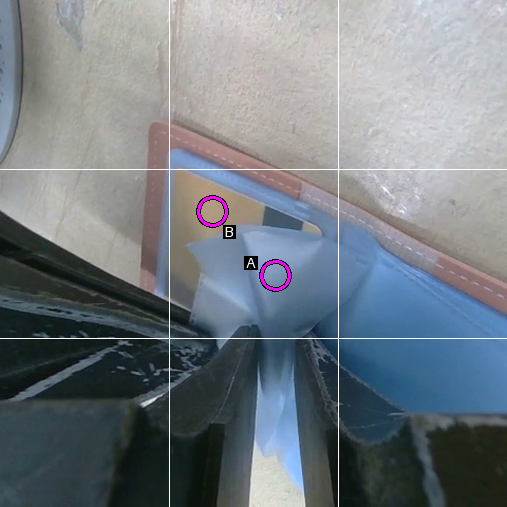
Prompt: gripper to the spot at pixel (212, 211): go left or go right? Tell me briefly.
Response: Hmm, left.

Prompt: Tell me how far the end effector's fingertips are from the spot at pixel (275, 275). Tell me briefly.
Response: Close to 1.1 inches.

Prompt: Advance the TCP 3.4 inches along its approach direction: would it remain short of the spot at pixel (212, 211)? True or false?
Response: False

